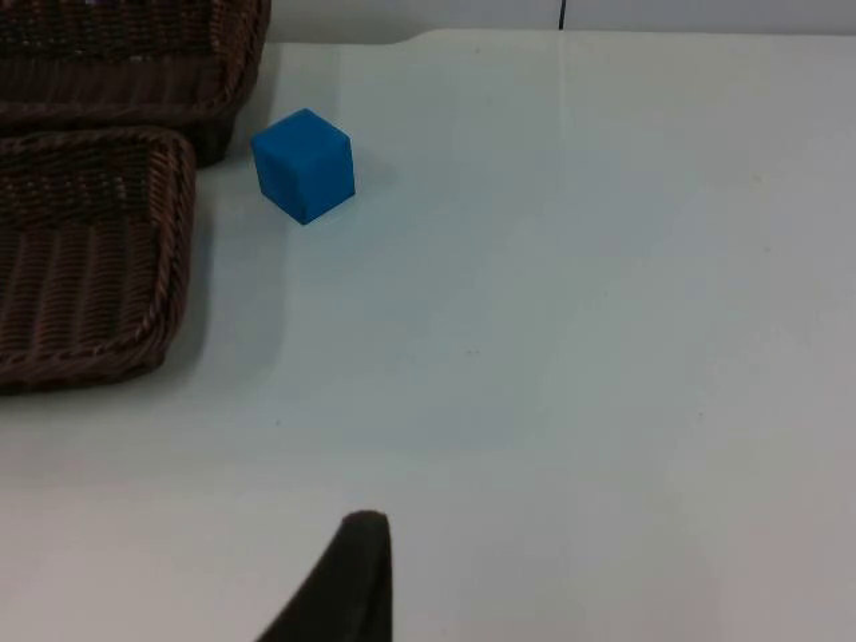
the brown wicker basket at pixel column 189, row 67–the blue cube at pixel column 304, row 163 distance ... 20cm
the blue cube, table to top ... 5cm
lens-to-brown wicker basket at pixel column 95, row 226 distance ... 55cm
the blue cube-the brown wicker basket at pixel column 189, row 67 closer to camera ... The blue cube
